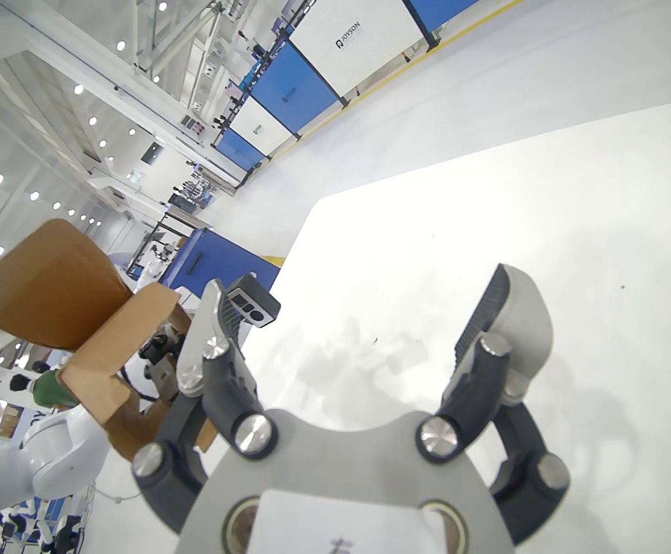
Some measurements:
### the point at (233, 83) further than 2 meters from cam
Yes

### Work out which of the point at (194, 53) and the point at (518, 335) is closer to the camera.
point at (518, 335)

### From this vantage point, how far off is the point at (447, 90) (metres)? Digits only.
2.06

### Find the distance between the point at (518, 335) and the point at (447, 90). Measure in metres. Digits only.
2.61

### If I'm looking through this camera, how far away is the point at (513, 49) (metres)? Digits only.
1.74

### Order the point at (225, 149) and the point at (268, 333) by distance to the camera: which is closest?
point at (268, 333)

